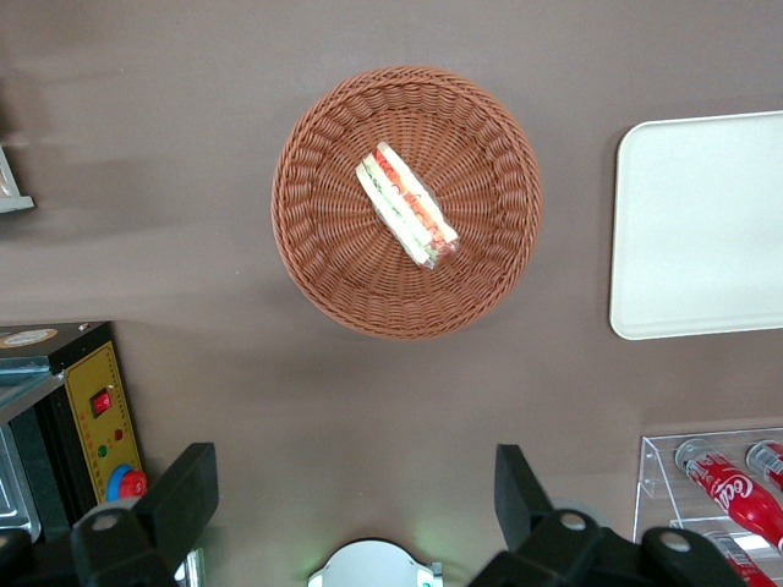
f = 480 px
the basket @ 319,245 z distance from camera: 22.3 inches.
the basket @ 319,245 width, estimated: 11.4 inches.
